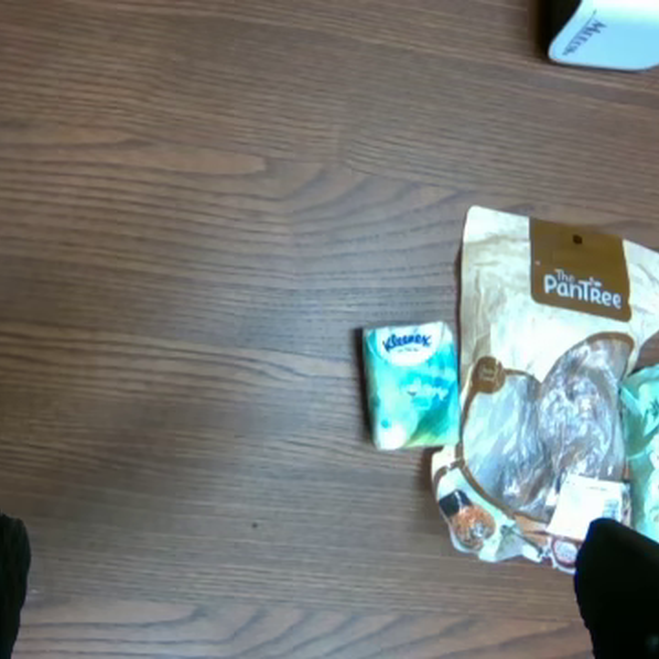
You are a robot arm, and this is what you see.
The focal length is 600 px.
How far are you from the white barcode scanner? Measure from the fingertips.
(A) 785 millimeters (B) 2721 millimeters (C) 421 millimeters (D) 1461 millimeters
C
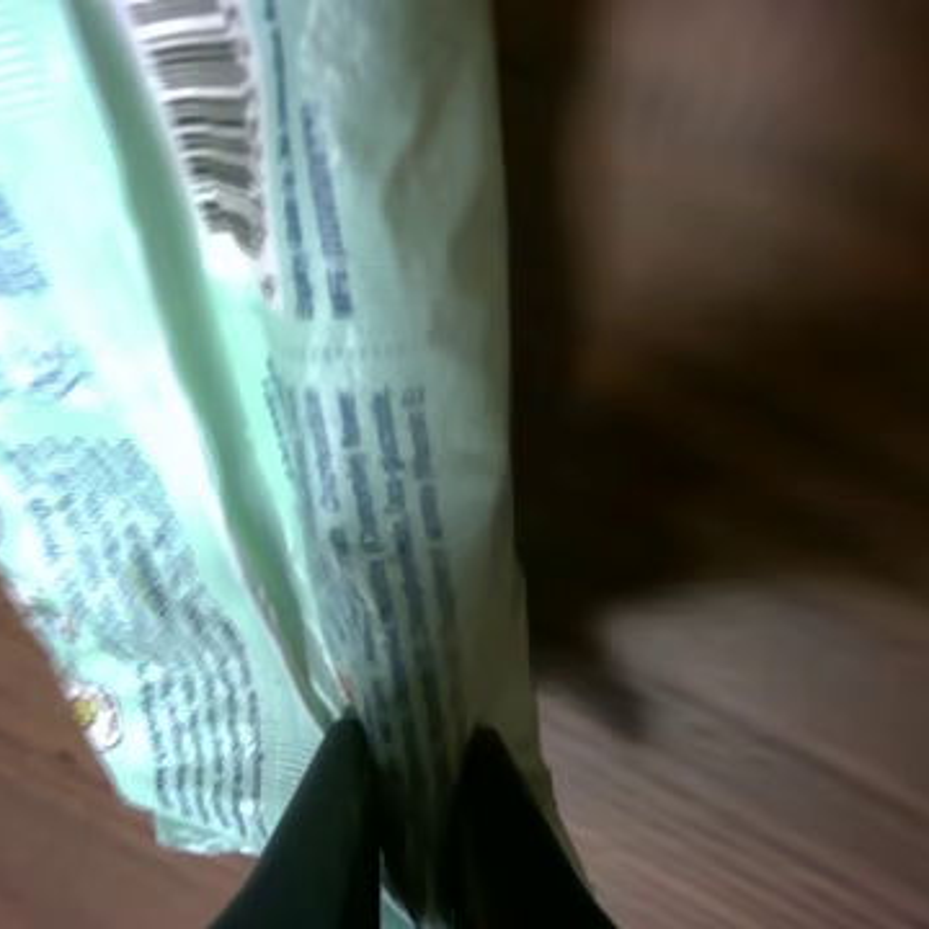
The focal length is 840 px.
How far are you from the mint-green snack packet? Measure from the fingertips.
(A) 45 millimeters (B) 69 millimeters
B
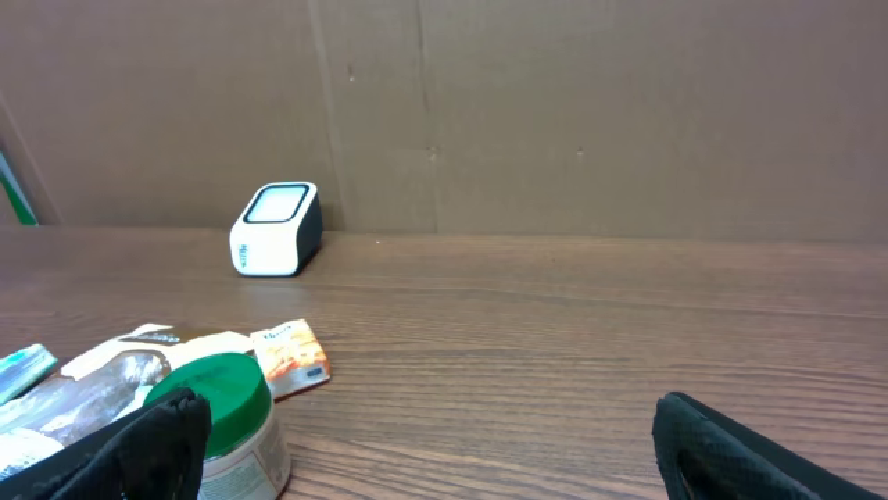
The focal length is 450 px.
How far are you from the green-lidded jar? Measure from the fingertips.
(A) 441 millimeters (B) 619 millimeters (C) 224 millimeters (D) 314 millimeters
C
